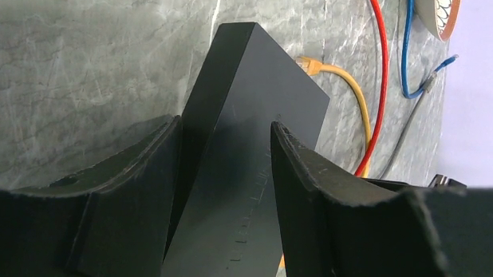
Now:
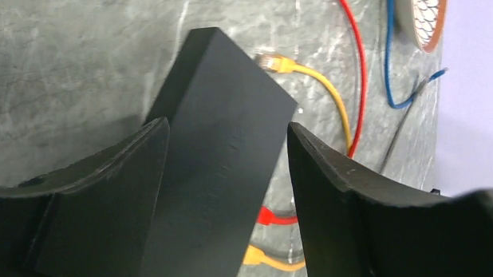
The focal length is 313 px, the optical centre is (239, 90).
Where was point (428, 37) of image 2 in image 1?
[443, 25]
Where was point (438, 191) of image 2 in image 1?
[440, 176]
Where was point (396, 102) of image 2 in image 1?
[409, 92]
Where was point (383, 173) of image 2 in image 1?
[392, 165]
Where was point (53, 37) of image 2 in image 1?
[80, 45]
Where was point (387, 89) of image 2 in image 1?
[402, 78]
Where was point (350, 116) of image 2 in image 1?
[369, 110]
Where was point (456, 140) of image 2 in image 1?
[460, 126]
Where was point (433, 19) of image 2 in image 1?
[448, 5]
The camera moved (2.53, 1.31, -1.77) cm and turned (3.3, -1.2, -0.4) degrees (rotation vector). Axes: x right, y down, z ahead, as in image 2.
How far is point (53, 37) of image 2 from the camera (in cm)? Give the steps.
Same point in image 1: (80, 45)
Lens distortion: small
With the camera's turn undone = (80, 45) rotated by (-3.3, 1.2, 0.4) degrees = (89, 63)
Parallax in x = 89 - 53 = 36 px
Pixels from centre = 89 - 239 = -150 px
Depth = (focal length * move right - pixels from centre * move ahead) / parallax = (313 * 2.53 - (-150) * (-1.77)) / 36 = (791.89 - 265.5) / 36 = 526.39 / 36 = 14.6 cm
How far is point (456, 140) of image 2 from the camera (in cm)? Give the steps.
Same point in image 1: (460, 126)
Lens distortion: small
With the camera's turn undone = (460, 126) rotated by (-3.3, 1.2, 0.4) degrees = (472, 147)
Parallax in x = 472 - 456 = 16 px
Pixels from centre = 472 - 239 = 233 px
Depth = (focal length * move right - pixels from centre * move ahead) / parallax = (313 * 2.53 - 233 * (-1.77)) / 16 = (791.89 - (-412.41)) / 16 = 1204.3 / 16 = 75.3 cm
